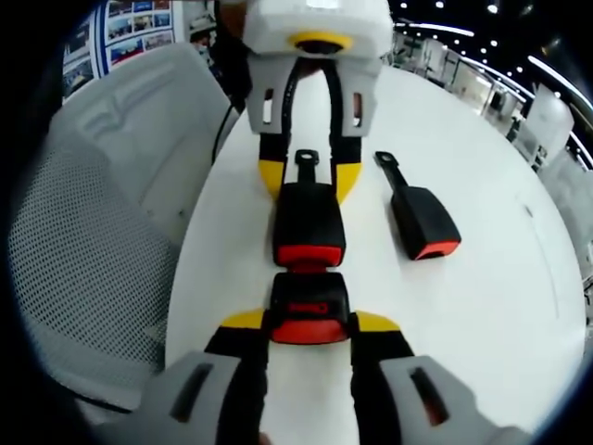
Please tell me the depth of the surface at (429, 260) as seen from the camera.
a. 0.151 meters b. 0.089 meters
a
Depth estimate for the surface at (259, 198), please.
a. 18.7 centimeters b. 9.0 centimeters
a
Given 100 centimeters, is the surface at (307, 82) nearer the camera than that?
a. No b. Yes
b
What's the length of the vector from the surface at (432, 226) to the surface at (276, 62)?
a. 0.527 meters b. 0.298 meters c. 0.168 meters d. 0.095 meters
c
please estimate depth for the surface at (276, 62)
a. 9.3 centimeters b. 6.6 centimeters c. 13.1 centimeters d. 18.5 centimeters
a
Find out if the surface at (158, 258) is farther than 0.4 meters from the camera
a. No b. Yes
a
